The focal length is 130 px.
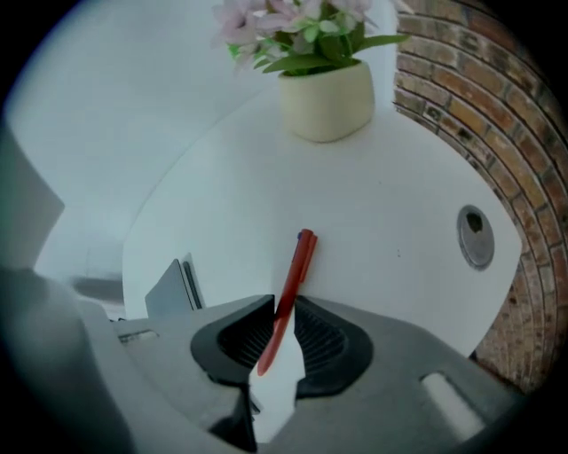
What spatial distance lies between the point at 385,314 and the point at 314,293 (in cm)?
6.0

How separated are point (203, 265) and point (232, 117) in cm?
35.0

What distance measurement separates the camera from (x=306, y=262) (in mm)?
112

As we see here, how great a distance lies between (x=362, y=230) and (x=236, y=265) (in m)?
0.128

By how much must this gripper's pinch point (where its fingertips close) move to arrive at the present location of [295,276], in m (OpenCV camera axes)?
(0.015, -0.011, 0.002)

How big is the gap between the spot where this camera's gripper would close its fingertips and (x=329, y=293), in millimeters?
44

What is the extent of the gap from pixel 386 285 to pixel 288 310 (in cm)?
8.3

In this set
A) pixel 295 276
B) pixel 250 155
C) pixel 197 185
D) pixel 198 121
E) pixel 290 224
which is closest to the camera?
pixel 295 276

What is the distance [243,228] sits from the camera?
148 mm

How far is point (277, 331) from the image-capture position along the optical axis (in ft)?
0.332

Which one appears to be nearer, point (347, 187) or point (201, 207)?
point (347, 187)

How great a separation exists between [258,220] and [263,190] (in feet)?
0.127

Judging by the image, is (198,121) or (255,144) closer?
(255,144)

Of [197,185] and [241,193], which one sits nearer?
[241,193]

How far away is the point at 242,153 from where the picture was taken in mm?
196

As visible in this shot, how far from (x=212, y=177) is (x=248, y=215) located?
0.382ft

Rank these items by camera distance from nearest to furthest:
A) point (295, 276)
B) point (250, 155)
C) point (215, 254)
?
point (295, 276)
point (215, 254)
point (250, 155)

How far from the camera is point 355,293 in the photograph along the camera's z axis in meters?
0.093

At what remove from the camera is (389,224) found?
0.328ft

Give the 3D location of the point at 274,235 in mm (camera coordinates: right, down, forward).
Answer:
(-10, 9, 132)

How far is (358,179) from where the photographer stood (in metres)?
0.122

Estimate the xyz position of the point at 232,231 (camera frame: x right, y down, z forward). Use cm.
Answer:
(-6.2, 0.7, 15.2)

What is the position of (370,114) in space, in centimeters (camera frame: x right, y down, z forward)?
(11.5, -15.1, 13.2)

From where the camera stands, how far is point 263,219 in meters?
0.143

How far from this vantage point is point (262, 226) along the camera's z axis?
5.52 inches

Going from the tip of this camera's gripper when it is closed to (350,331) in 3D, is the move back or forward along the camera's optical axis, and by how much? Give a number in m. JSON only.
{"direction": "back", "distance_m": 0.056}

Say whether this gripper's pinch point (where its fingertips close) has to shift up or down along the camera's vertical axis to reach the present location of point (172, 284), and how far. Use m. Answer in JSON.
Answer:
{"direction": "down", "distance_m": 0.025}
